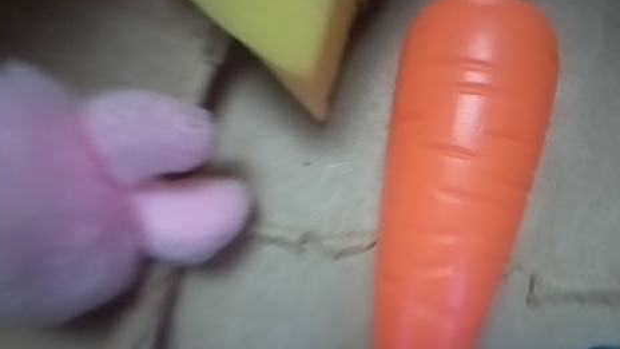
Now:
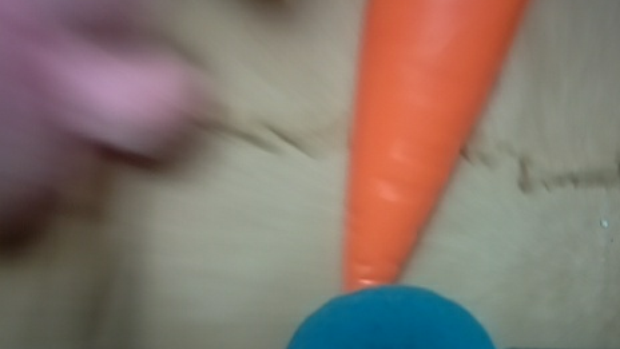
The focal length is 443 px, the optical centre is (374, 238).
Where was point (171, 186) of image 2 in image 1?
[219, 284]
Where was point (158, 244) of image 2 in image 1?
[206, 332]
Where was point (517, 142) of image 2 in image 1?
[529, 262]
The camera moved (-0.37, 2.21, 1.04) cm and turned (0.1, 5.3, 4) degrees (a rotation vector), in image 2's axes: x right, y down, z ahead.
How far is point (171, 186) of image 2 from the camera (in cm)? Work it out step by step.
Match in image 1: (219, 284)
Lens distortion: small
Without the rotation = (219, 284) rotated by (-0.1, -5.3, -4) degrees = (175, 299)
Parallax in y = 299 - 186 = 113 px
Pixels from centre = 299 - 238 = 61 px
Depth = (focal length × move down - pixels from centre × move ahead) / parallax = (443 × 2.21 - 61 × 1.04) / 113 = (979.03 - 63.44) / 113 = 915.59 / 113 = 8.1 cm
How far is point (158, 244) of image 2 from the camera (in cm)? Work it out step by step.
Match in image 1: (206, 332)
Lens distortion: small
Without the rotation = (206, 332) rotated by (-0.1, -5.3, -4) degrees = (165, 350)
Parallax in y = 350 - 244 = 106 px
Pixels from centre = 350 - 238 = 112 px
Depth = (focal length × move down - pixels from centre × move ahead) / parallax = (443 × 2.21 - 112 × 1.04) / 106 = (979.03 - 116.48) / 106 = 862.55 / 106 = 8.1 cm
